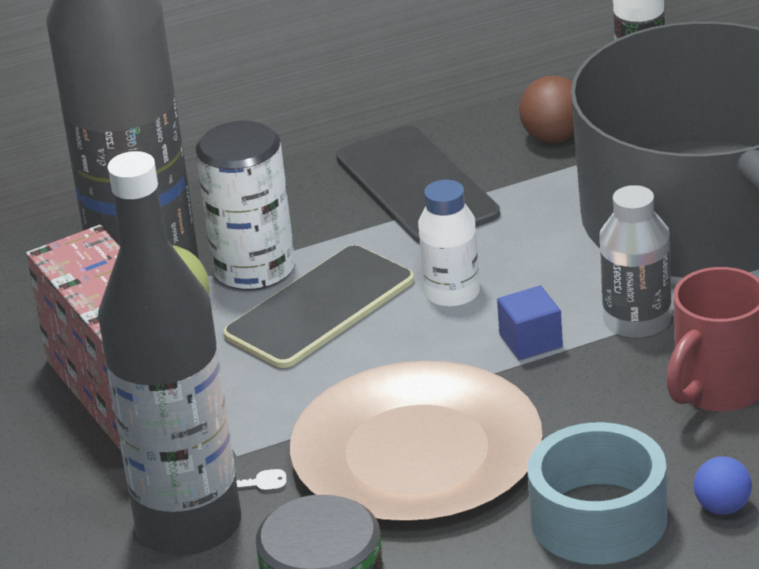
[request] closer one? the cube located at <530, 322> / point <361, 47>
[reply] The cube located at <530, 322>
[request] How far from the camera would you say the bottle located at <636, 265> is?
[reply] About 203 cm
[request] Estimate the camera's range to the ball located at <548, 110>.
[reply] About 226 cm
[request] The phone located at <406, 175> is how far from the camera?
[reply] About 226 cm
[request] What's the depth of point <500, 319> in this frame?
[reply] About 207 cm
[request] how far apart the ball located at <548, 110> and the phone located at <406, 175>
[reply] About 13 cm
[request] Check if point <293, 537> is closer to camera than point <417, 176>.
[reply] Yes
